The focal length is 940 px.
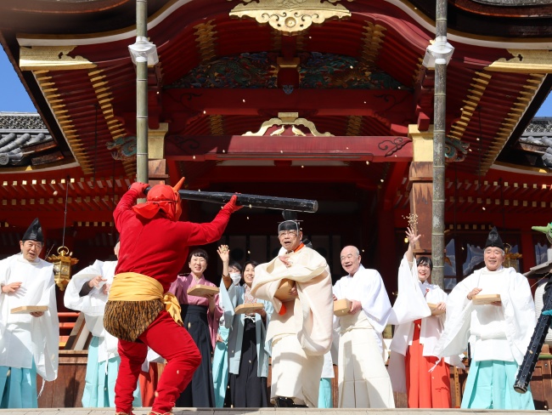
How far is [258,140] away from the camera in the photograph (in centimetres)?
1151

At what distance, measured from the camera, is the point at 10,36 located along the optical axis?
35.3 ft

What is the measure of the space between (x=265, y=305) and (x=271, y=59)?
11.8 feet

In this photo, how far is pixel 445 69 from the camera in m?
10.3

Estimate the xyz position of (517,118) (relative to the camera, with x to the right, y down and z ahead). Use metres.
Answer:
(3.05, -1.12, 11.82)

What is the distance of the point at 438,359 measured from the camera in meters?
9.12

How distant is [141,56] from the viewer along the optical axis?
10305 millimetres

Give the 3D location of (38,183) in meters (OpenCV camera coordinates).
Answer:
(-3.42, -0.35, 13.49)

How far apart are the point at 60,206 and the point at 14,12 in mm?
4623

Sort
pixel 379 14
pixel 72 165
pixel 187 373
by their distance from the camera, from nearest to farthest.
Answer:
pixel 187 373
pixel 379 14
pixel 72 165

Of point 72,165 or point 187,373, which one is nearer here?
point 187,373

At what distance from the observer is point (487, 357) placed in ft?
27.5

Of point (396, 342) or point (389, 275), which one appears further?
point (389, 275)

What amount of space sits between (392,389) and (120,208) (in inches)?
145

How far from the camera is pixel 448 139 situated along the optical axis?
37.6 ft

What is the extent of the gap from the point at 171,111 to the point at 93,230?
14.8ft

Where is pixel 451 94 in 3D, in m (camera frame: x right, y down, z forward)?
(2.12, -1.36, 11.32)

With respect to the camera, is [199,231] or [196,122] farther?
[196,122]

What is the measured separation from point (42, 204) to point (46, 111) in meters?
2.66

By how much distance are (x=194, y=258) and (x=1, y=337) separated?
6.55 ft

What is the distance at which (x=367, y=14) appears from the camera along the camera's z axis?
10.9 m

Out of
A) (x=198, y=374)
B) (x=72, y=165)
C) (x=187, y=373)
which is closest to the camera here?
(x=187, y=373)

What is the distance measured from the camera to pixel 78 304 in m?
9.18
